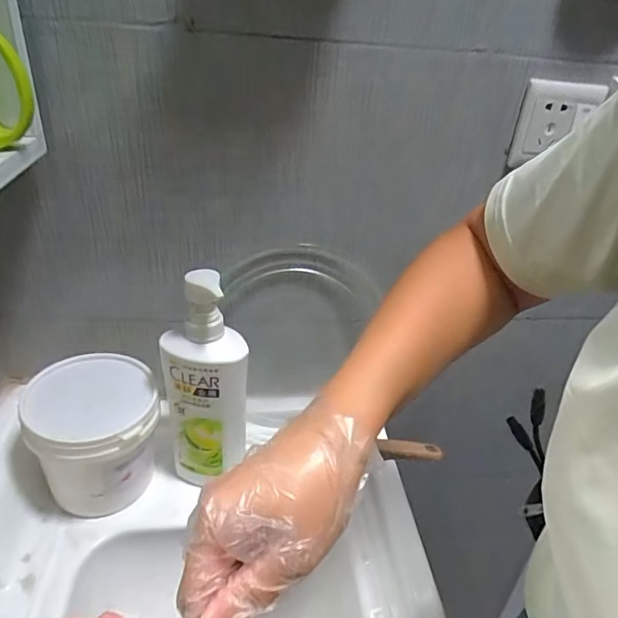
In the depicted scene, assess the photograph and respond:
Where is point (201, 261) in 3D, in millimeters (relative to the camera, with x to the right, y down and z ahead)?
(-117, -51, 555)

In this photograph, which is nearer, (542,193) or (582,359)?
(582,359)

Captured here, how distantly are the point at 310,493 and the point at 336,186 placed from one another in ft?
1.248

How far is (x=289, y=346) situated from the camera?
619mm

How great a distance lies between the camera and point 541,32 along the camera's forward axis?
48.5cm

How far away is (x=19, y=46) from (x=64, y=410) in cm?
31.4

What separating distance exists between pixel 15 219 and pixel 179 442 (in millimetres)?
282

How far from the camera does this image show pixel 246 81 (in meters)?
0.518

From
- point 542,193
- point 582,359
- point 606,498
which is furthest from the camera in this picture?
point 542,193

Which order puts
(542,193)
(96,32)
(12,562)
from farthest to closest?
(12,562) > (96,32) > (542,193)

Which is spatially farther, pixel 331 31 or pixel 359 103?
pixel 359 103

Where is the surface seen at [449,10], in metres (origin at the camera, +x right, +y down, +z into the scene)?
(0.131, -0.277, 0.472)

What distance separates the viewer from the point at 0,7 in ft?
1.301

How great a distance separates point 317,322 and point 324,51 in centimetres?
29.0

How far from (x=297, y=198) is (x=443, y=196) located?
0.161m

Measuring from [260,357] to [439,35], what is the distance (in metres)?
0.391

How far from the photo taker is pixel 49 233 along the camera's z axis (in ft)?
1.743

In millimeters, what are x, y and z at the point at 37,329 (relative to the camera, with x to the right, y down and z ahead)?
(-313, 24, 591)

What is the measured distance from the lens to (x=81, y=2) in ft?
1.359

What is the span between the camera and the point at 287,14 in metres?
0.583

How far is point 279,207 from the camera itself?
54.2cm

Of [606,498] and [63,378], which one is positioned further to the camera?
[63,378]

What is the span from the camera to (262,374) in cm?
62.6
